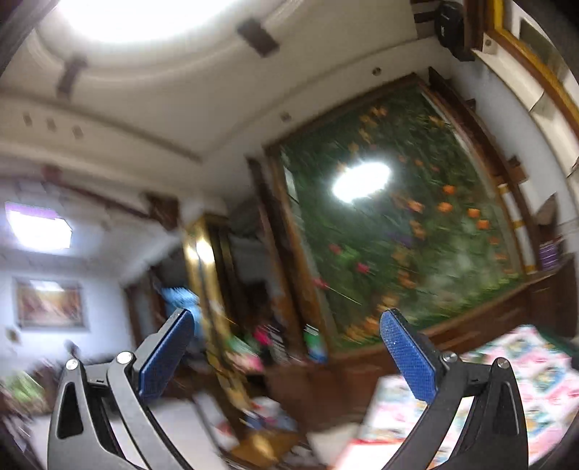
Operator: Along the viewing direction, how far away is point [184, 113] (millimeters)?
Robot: 1545mm
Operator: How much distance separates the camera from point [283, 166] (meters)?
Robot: 2.164m
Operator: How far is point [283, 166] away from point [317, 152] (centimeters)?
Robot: 38.2cm
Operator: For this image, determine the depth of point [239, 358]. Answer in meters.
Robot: 1.999m
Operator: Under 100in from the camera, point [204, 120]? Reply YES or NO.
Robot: YES
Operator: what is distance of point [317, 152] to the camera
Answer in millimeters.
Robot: 1998mm
